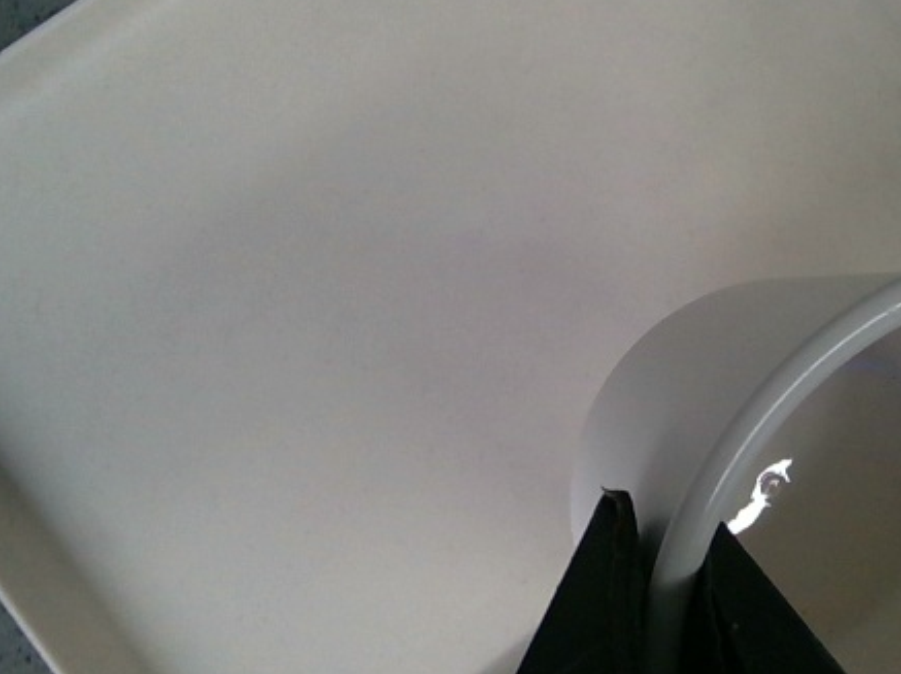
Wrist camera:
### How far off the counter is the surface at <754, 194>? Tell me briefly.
Measured up from the counter, the surface at <754, 194> is at 0.0 centimeters.

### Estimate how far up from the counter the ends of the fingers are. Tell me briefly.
To bring its tips level with the counter, the hand must descend 12.1 centimeters.

